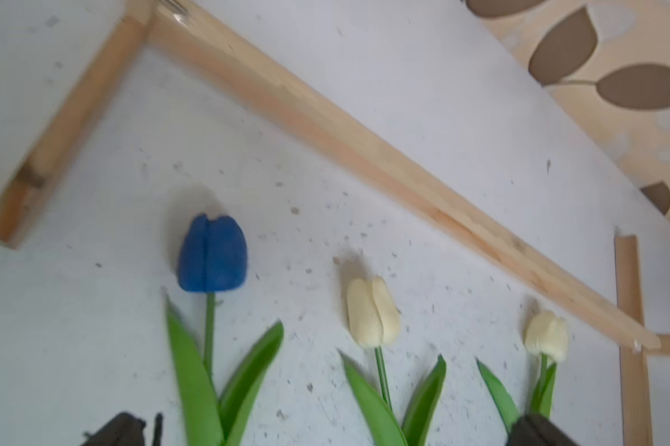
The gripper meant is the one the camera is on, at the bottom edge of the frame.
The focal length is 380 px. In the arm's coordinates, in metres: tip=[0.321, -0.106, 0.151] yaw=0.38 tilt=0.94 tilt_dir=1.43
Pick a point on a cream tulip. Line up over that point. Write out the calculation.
Cream tulip: pixel (372, 310)
Spot straight below the gripper: (193, 389)
Error right in the image: about 0.102 m
Error up in the image: about 0.041 m
Image right, in the arm's axes = (cos(yaw), sin(yaw)) = (cos(0.38), sin(0.38)) = (0.929, 0.371)
Image up, in the arm's axes = (-sin(yaw), cos(yaw)) = (-0.371, 0.929)
Move = error right * image right + error up * image up = 0.102 * (0.929, 0.371) + 0.041 * (-0.371, 0.929) = (0.080, 0.076) m
Goal = tip + move = (0.321, -0.106) + (0.080, 0.076) = (0.401, -0.030) m
Length of the move = sqrt(0.080^2 + 0.076^2) = 0.110 m
Lined up to begin with (within 0.02 m)? 0.110 >= 0.02, so no
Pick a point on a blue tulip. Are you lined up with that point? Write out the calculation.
Blue tulip: pixel (213, 249)
Spot straight below the gripper: (193, 389)
Error right in the image: about -0.002 m
Error up in the image: about 0.065 m
Image right, in the arm's axes = (cos(yaw), sin(yaw)) = (cos(0.38), sin(0.38)) = (0.929, 0.371)
Image up, in the arm's axes = (-sin(yaw), cos(yaw)) = (-0.371, 0.929)
Move = error right * image right + error up * image up = -0.002 * (0.929, 0.371) + 0.065 * (-0.371, 0.929) = (-0.026, 0.060) m
Goal = tip + move = (0.321, -0.106) + (-0.026, 0.060) = (0.295, -0.046) m
Length of the move = sqrt((-0.026)^2 + 0.060^2) = 0.065 m
Lined up (within 0.02 m)? 0.065 >= 0.02, so no
